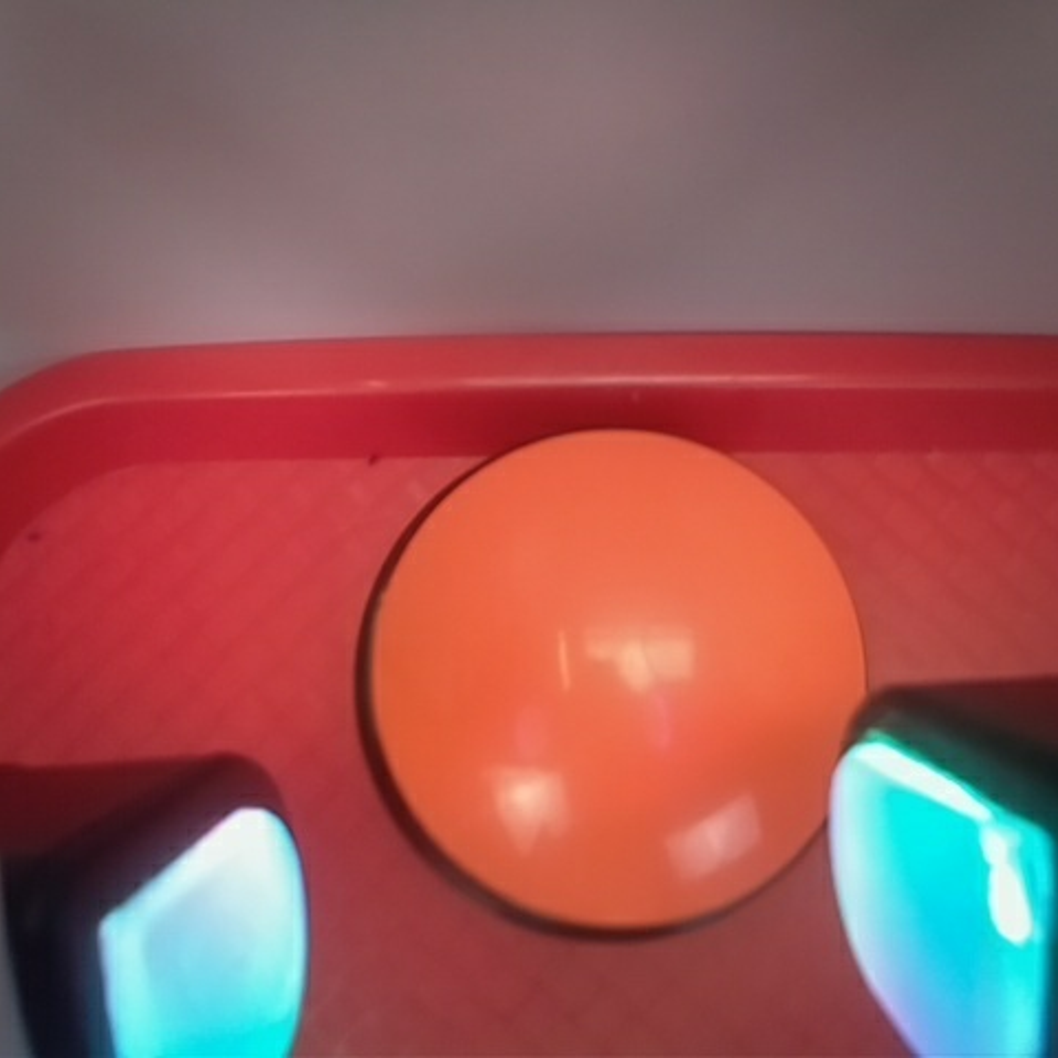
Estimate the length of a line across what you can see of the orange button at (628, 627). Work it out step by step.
Actual size ≈ 6.9 cm
Opposite edges: (531, 911), (692, 444)
Apparent size = √((692 − 531)² + (911 − 444)²) = 494 px
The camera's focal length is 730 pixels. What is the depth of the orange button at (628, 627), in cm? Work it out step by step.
Distance from the camera = focal length × actual size / apparent size = 730 × 6.9 / 494 = 10.2 cm
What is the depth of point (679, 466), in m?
0.11
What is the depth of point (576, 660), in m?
0.10
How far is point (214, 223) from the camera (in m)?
0.11
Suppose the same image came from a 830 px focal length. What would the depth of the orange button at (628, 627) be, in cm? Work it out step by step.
Distance from the camera = focal length × actual size / apparent size = 830 × 6.9 / 494 = 11.6 cm
